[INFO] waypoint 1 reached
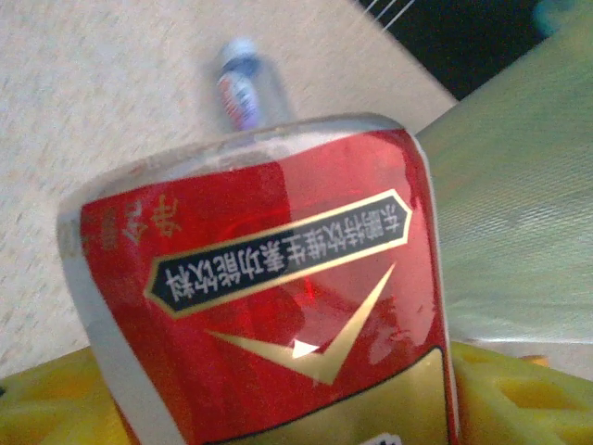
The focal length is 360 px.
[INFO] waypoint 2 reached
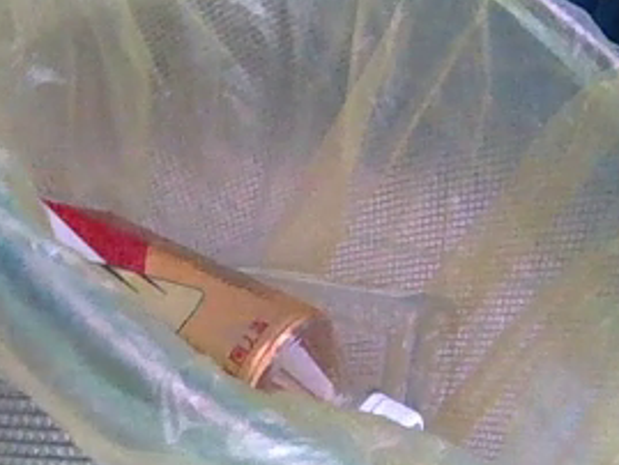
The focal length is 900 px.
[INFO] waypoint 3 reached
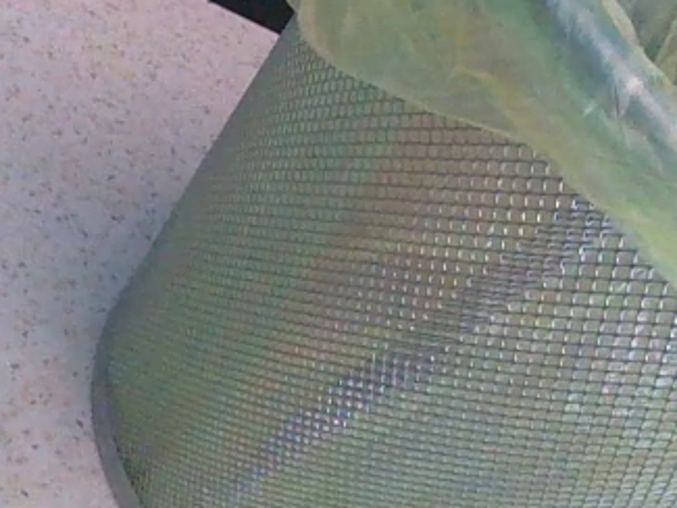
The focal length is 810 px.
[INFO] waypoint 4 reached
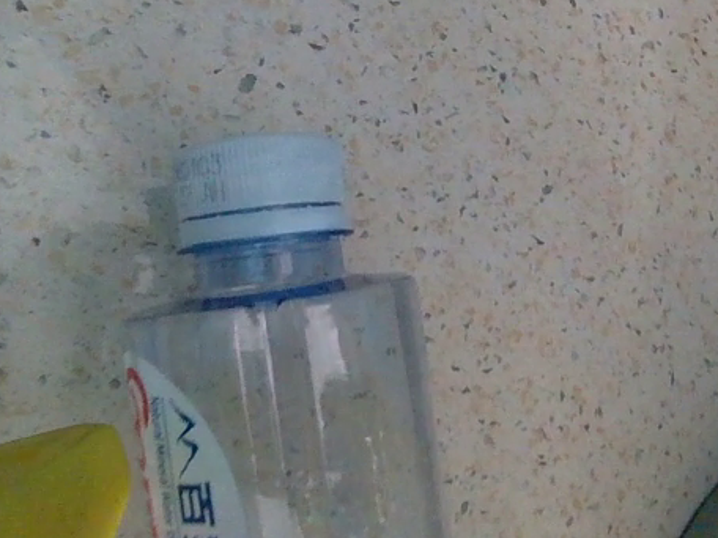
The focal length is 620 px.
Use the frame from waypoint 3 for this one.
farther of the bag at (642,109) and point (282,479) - Point (282,479).
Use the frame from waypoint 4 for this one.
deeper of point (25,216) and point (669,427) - Point (669,427).
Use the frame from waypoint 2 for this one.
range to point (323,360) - 31.8 cm.
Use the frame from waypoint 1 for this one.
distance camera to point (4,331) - 19.5 cm.
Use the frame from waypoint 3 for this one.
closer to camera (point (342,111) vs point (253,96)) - Point (342,111).
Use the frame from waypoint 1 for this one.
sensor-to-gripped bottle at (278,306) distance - 5.7 cm.
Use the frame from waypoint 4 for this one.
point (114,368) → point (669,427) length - 17.7 cm.
